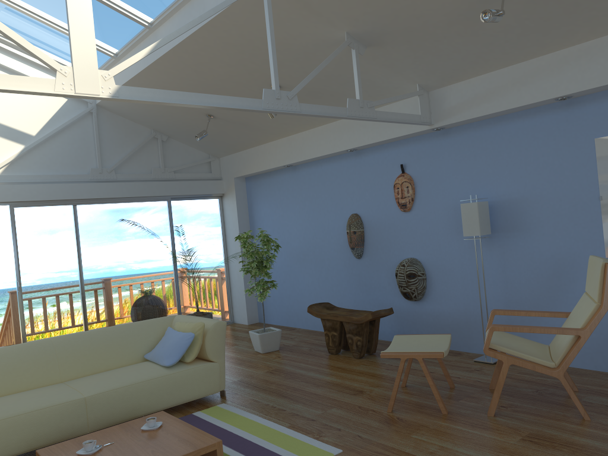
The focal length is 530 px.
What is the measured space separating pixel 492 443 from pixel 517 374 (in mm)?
1387

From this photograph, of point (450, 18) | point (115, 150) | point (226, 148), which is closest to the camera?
point (450, 18)

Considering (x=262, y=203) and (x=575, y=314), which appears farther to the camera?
(x=262, y=203)

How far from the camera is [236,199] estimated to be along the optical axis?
25.7 feet

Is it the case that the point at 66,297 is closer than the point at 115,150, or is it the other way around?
the point at 66,297

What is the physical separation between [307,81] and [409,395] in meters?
2.55

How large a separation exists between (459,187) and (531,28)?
5.30 feet

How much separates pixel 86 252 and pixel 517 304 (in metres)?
5.17

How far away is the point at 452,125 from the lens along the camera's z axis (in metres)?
5.00

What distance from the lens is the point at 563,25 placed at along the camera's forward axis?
12.5 feet

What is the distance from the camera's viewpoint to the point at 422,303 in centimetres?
555

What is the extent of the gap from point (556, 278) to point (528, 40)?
1.95 m

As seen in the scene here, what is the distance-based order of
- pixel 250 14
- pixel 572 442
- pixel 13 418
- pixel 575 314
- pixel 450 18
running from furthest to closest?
pixel 250 14 > pixel 450 18 > pixel 575 314 > pixel 13 418 > pixel 572 442

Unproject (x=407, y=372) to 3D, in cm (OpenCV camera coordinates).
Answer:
(84, 117, 427)

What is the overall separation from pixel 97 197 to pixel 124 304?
147cm

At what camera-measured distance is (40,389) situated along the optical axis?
155 inches

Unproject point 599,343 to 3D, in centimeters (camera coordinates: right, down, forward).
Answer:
(236, 92, 421)

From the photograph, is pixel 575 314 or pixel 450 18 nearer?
pixel 575 314

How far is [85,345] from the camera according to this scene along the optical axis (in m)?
4.39

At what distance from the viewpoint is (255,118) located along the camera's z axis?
6.41 m

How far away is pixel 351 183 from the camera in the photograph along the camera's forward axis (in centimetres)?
622

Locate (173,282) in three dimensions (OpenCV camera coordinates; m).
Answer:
(-1.87, 0.78, 7.53)

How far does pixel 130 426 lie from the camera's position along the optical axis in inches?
132
